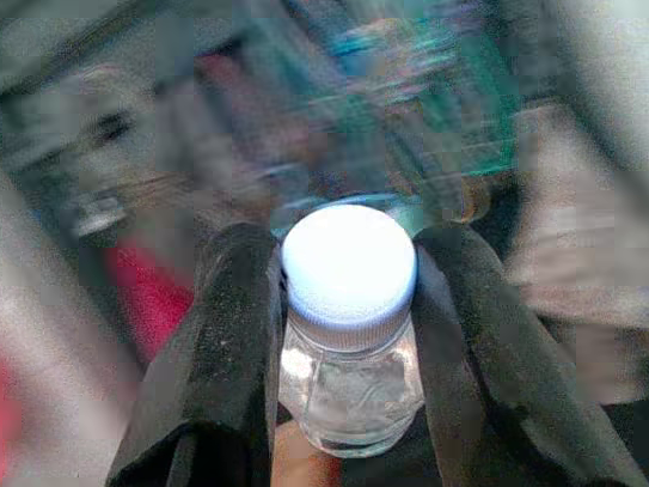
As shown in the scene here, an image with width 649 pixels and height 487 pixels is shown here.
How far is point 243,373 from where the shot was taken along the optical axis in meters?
0.060

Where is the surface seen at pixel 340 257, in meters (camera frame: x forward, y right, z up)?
(0.093, 0.003, -0.003)

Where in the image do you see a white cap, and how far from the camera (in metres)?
[349, 267], 0.092 metres

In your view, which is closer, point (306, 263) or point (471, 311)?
point (471, 311)

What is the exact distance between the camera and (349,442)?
0.124 metres

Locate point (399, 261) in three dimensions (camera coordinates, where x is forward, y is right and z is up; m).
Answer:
(0.092, 0.014, -0.003)

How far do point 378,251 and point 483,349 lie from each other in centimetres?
3.3

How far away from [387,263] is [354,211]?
14mm

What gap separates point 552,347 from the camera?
0.066 meters

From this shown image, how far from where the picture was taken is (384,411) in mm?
115

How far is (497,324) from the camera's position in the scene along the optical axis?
0.067m

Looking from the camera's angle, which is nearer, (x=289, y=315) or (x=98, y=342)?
(x=289, y=315)

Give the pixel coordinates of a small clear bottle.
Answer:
(351, 377)

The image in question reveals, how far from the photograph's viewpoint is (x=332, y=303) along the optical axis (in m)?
0.089

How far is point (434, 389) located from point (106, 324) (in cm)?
78.5

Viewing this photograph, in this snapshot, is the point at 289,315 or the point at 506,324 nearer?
the point at 506,324

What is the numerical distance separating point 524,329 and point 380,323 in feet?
0.092

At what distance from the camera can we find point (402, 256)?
0.304ft

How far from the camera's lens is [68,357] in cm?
74.3
